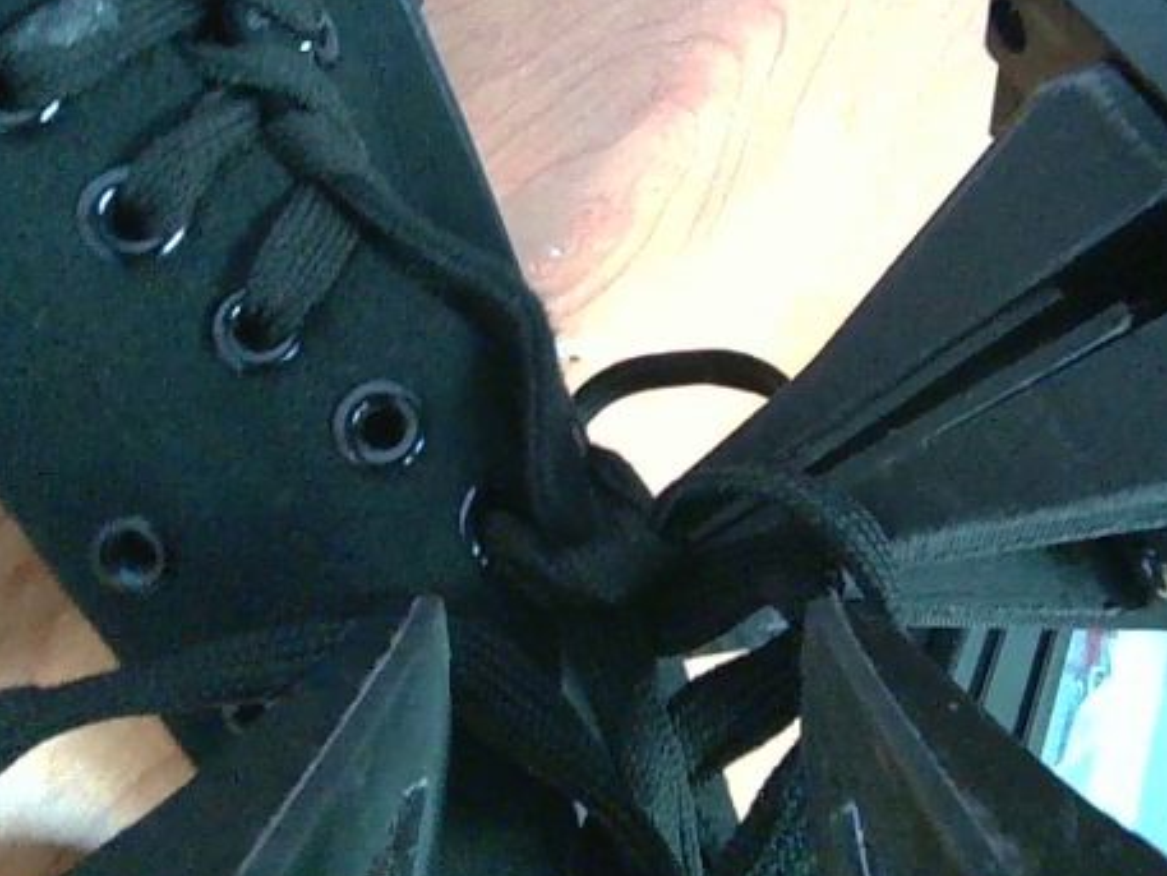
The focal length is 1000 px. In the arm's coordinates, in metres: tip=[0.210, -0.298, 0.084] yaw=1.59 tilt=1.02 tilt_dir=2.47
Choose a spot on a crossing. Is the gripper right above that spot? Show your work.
Crossing: pixel (583, 552)
Where the gripper would land: (559, 656)
Error right in the image: about 0.002 m
Error up in the image: about 0.011 m
Image right, in the arm's axes = (cos(yaw), sin(yaw)) = (cos(1.59), sin(1.59)) = (-0.019, 1.000)
Image up, in the arm's axes = (-sin(yaw), cos(yaw)) = (-1.000, -0.019)
Move = error right * image right + error up * image up = 0.002 * (-0.019, 1.000) + 0.011 * (-1.000, -0.019) = (-0.011, 0.002) m
New position = tip + move = (0.210, -0.298) + (-0.011, 0.002) = (0.199, -0.296) m
Distance to move = sqrt((-0.011)^2 + 0.002^2) = 0.011 m
Lined up (within 0.02 m)? 0.011 < 0.02, so yes
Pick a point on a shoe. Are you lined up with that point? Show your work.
Shoe: pixel (47, 269)
Where the gripper would land: (559, 656)
Error right in the image: about -0.046 m
Error up in the image: about 0.036 m
Image right, in the arm's axes = (cos(yaw), sin(yaw)) = (cos(1.59), sin(1.59)) = (-0.019, 1.000)
Image up, in the arm's axes = (-sin(yaw), cos(yaw)) = (-1.000, -0.019)
Move = error right * image right + error up * image up = -0.046 * (-0.019, 1.000) + 0.036 * (-1.000, -0.019) = (-0.035, -0.047) m
New position = tip + move = (0.210, -0.298) + (-0.035, -0.047) = (0.175, -0.345) m
Distance to move = sqrt((-0.035)^2 + (-0.047)^2) = 0.059 m
Lined up (within 0.02 m)? 0.059 >= 0.02, so no
